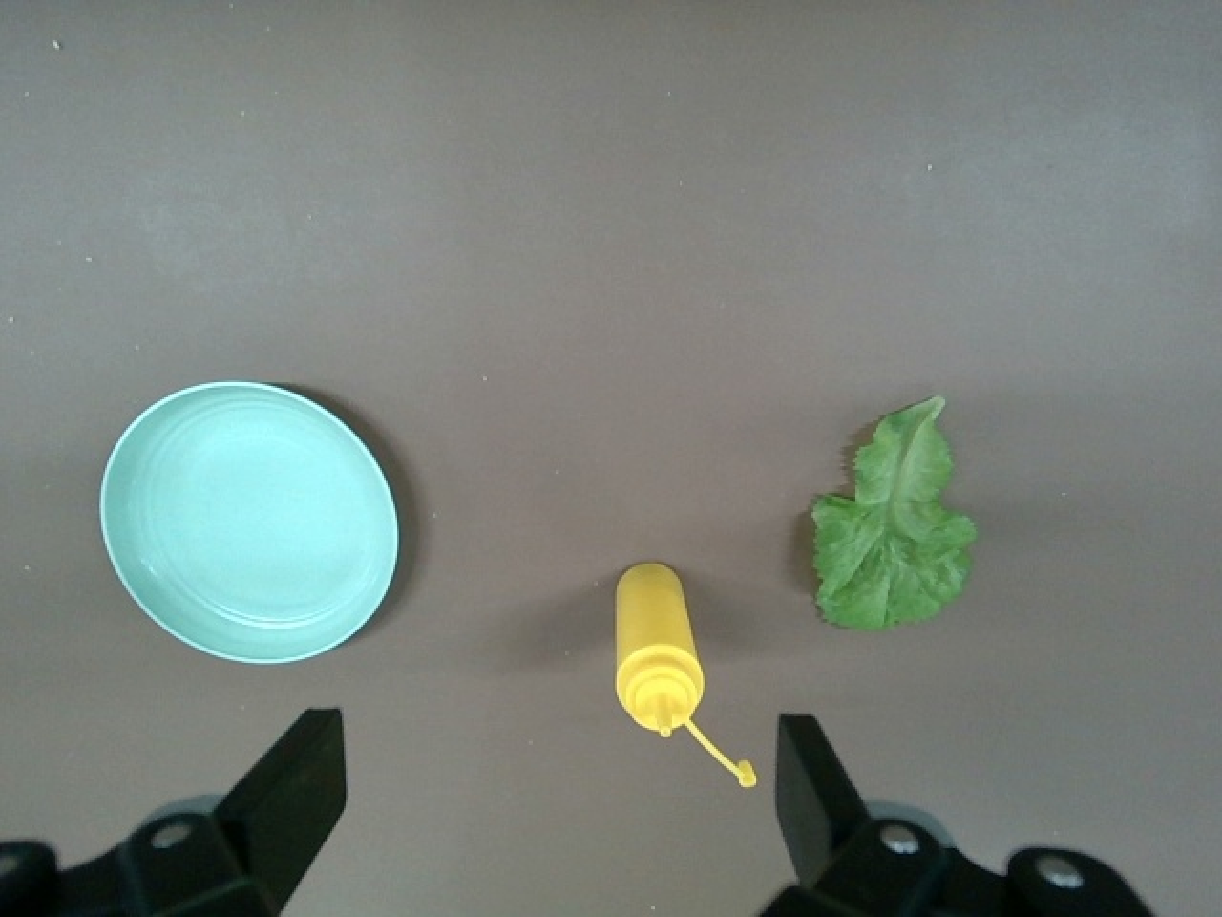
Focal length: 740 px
> If the green lettuce leaf is handed over to where the yellow squeeze bottle at (659, 677) sits, which way does it travel in the image, right or left?
left
> If the gripper drifted off the yellow squeeze bottle at (659, 677) and ended up over the green lettuce leaf, which way did it drift, left or right?
right
